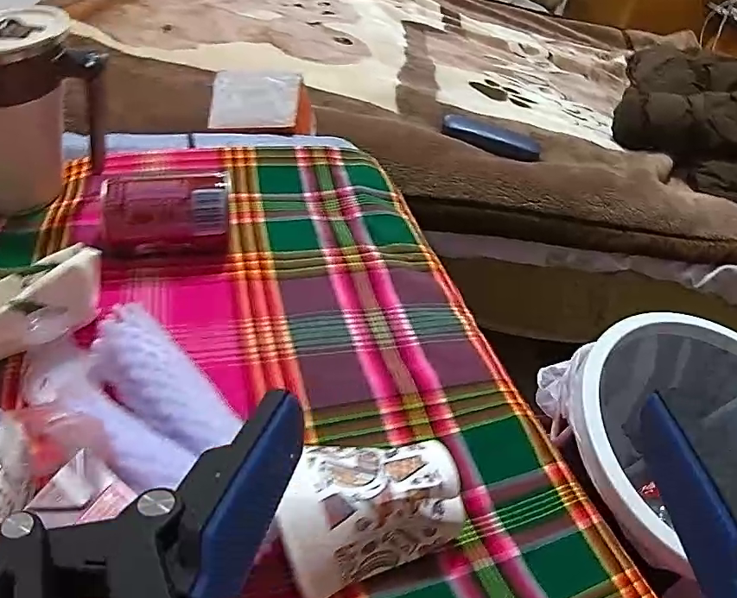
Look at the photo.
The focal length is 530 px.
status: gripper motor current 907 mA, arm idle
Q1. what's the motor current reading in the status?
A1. 907 mA

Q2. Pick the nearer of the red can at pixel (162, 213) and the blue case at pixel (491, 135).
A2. the red can

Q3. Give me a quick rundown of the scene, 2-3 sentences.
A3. A table with a bright plaid cloth holds a pitcher, a can on its side, a patterned paper cup and some pale lavender and white items. A bed with a brown and cream blanket is behind it, and a lined trash bin stands to the right. Two dark blue gripper fingers are visible at the bottom.

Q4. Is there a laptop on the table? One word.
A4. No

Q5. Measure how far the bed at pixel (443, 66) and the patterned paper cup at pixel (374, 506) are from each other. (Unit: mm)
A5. 945 millimeters

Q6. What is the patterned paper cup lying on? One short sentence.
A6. The paper cup is lying on the plaid tablecloth.

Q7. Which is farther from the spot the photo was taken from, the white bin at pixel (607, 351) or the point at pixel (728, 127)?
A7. the point at pixel (728, 127)

